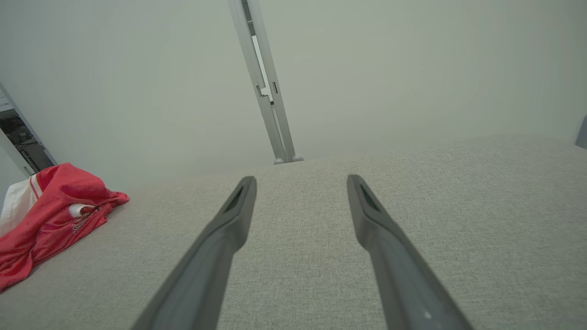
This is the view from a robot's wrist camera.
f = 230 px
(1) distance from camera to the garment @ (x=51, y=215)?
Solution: I'd say 36.3 centimeters.
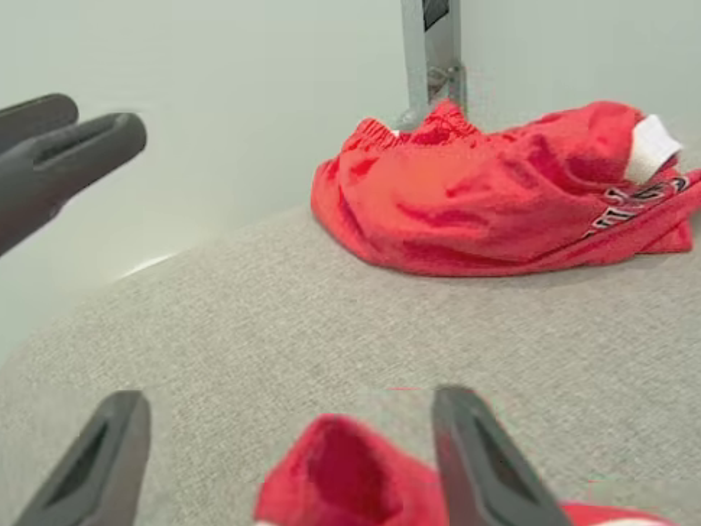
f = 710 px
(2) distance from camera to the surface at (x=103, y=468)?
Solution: I'd say 8.7 centimeters.
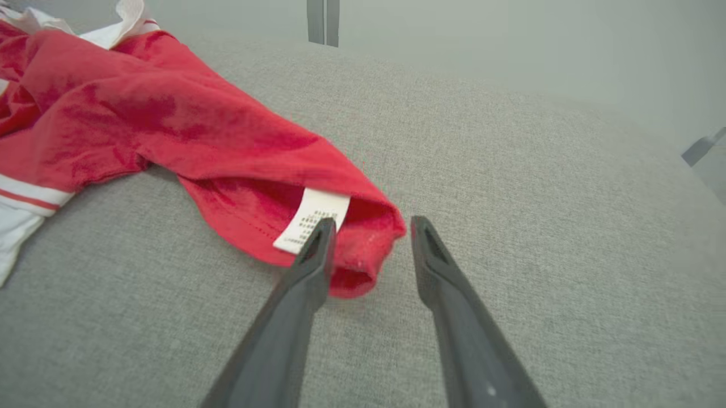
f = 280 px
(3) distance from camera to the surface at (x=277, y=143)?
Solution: I'd say 16.5 centimeters.
